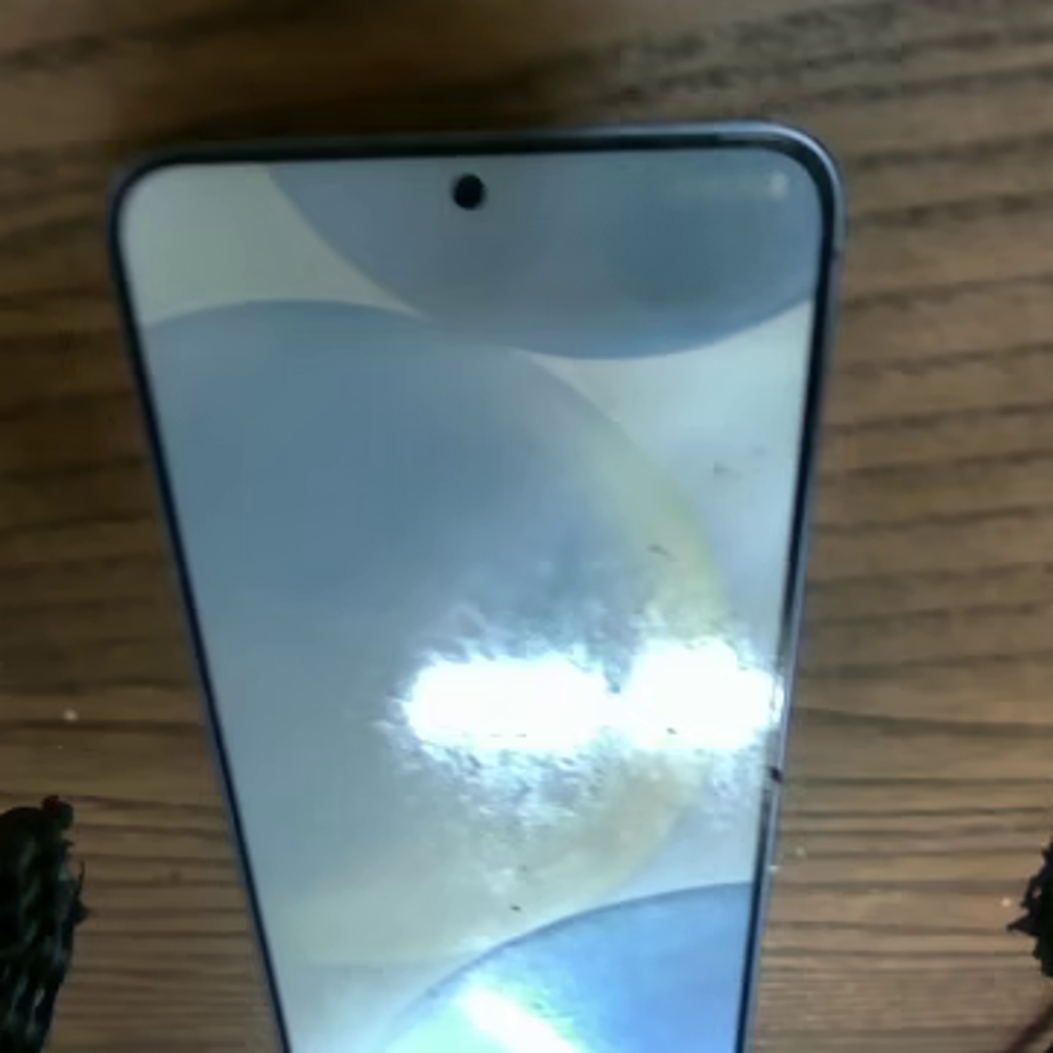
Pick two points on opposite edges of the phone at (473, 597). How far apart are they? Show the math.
True span ≈ 7.5 cm
Opposite edges: (188, 609), (799, 585)
Span in the image = √((799 − 188)² + (609 − 585)²) = 611 px
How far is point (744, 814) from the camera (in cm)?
13.1
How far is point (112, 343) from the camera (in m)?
0.110
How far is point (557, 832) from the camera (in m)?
0.132
